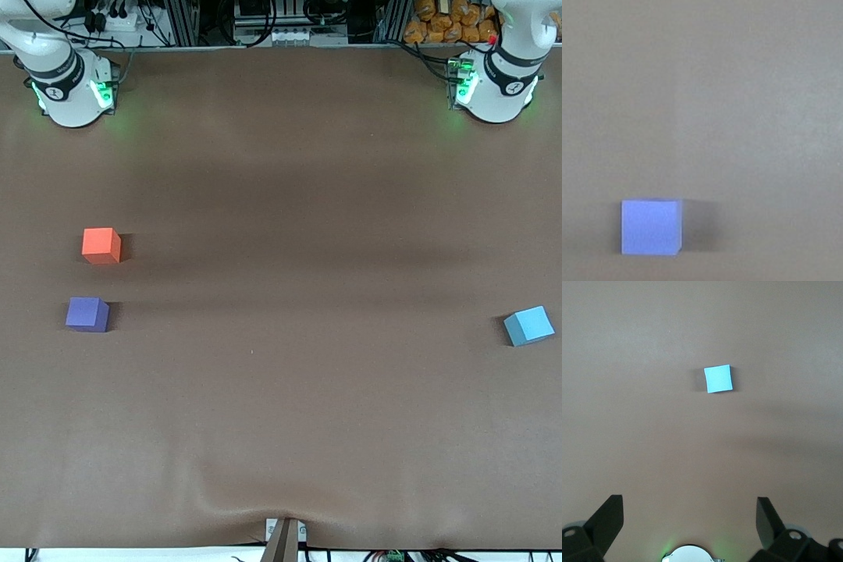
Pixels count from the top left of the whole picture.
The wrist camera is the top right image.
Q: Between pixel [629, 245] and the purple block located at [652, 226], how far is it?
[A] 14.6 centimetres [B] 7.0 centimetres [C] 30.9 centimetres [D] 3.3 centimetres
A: D
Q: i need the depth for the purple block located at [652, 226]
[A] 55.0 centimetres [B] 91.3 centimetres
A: A
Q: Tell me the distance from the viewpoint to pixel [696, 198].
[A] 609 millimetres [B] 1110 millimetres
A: A
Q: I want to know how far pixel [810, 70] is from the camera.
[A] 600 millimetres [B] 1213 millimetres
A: A
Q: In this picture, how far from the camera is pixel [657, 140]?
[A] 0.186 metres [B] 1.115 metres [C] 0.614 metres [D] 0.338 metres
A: C
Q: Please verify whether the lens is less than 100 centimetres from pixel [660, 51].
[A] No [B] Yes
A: B
